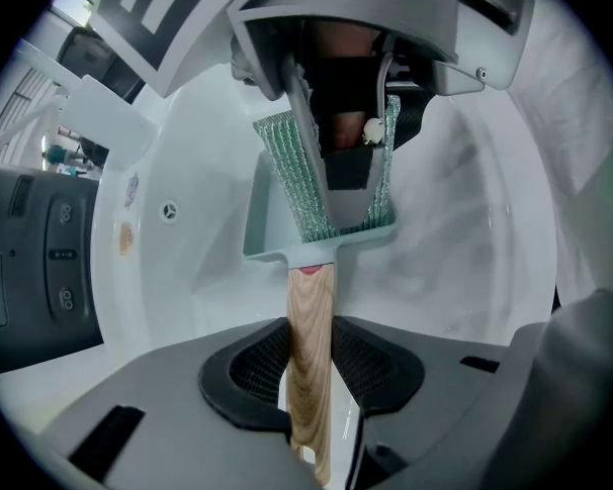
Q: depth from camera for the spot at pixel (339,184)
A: It's roughly 2.7 inches from the lens.
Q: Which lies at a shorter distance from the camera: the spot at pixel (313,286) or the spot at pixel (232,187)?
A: The nearer one is the spot at pixel (313,286).
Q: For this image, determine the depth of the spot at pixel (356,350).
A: Roughly 2.6 inches from the viewpoint.
